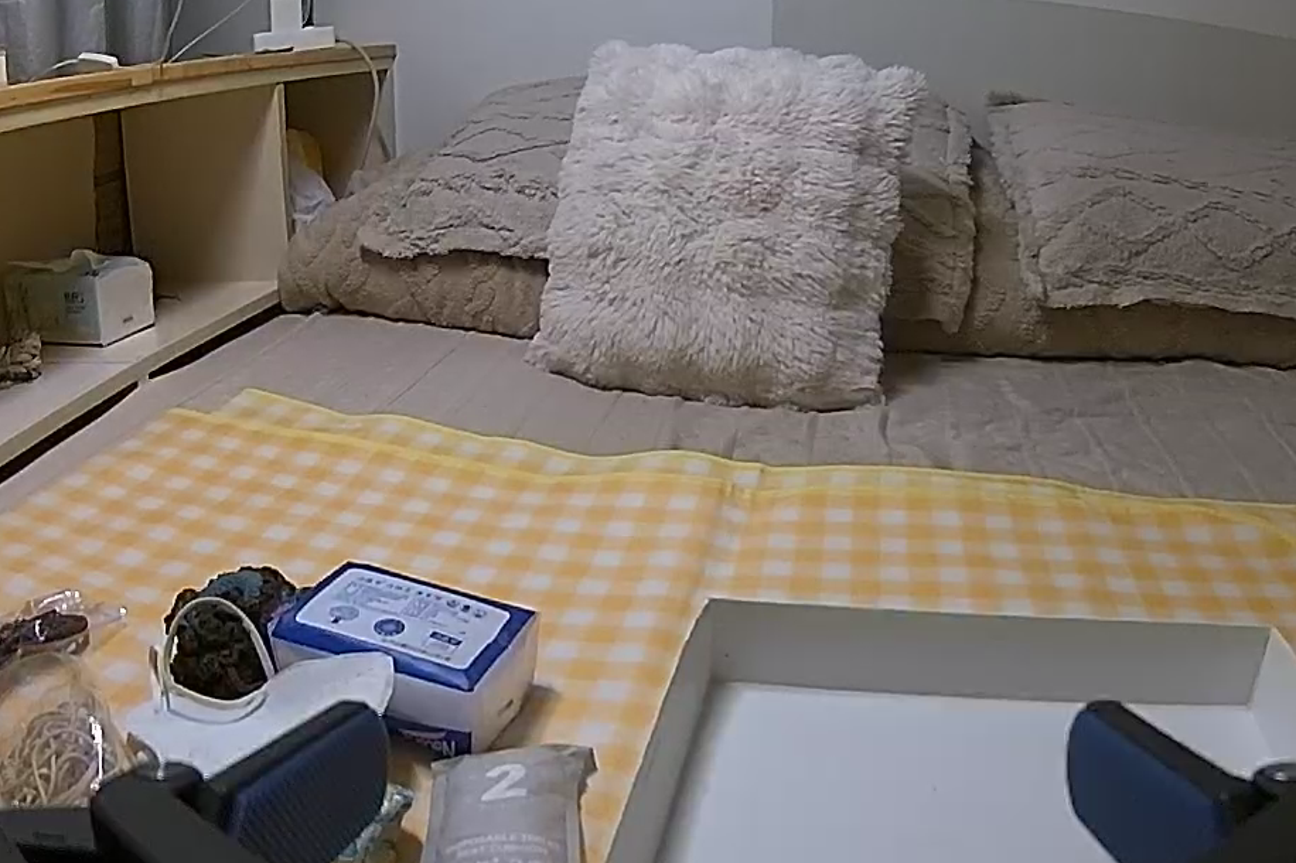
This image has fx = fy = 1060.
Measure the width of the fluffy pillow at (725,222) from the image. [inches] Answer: 13.5in
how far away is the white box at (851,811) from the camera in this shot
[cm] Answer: 46.5cm
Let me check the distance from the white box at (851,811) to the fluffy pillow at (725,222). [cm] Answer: 65.1cm
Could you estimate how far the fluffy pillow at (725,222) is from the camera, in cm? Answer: 98.8cm
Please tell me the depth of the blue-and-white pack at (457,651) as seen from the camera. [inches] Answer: 19.6in
